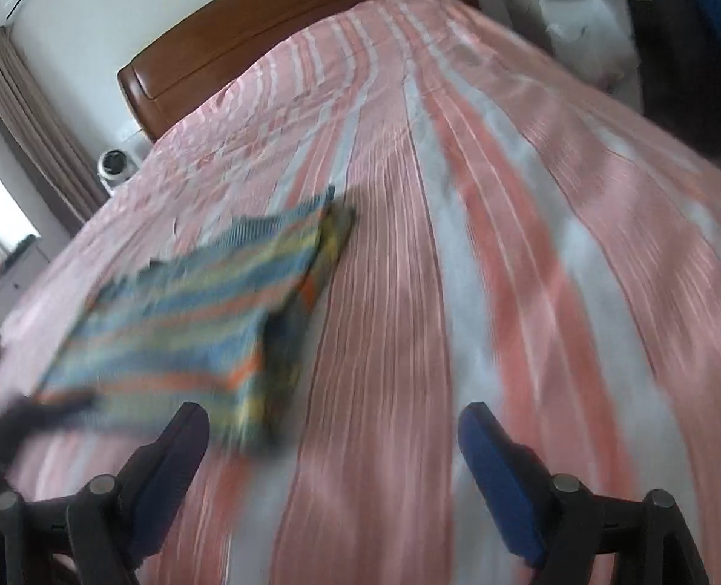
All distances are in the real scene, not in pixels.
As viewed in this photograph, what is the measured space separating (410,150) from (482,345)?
239 millimetres

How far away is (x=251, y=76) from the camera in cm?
132.0

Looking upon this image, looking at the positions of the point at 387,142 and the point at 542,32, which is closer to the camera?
the point at 387,142

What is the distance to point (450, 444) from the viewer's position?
14.5 cm

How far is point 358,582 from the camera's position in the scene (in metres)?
0.11

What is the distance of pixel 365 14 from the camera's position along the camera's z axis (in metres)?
1.10

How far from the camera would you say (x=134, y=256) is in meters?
0.50

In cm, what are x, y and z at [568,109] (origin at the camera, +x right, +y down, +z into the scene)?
(22.1, -19.2, 31.3)

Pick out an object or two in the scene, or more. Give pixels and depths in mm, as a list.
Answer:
- wooden headboard [290, 7]: 1247 mm

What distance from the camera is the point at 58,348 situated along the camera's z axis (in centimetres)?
38.6

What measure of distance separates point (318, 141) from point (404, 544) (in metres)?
0.53

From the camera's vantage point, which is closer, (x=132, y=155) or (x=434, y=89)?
(x=434, y=89)

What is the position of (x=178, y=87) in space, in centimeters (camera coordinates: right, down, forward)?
(-89.4, -105.4, 151.5)

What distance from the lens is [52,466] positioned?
0.22m

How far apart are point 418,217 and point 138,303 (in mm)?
315

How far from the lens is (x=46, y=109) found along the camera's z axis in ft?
5.08

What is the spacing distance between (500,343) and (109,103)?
243.0 centimetres

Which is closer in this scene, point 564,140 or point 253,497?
point 253,497
